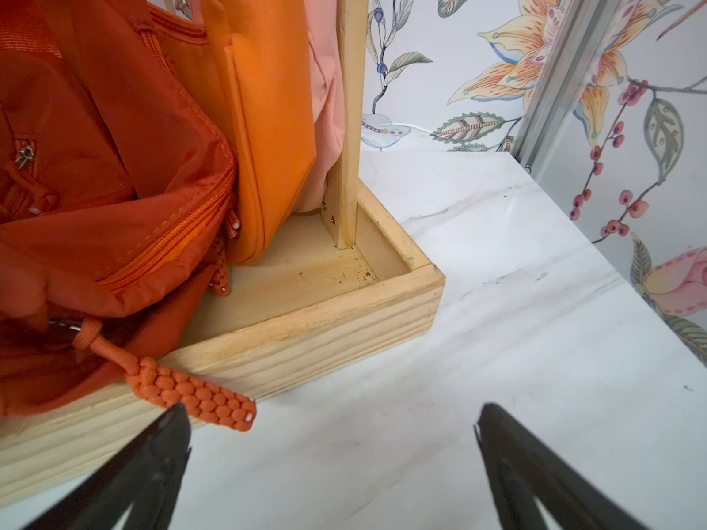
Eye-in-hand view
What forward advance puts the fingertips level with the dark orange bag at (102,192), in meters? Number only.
0.149

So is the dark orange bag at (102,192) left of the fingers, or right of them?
left

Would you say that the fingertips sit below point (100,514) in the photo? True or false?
False

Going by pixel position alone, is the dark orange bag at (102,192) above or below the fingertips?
Above

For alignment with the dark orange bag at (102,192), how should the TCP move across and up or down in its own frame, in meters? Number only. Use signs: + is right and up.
-0.170, 0.029

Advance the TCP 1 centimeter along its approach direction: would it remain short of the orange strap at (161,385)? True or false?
True

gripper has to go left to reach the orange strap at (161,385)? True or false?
True

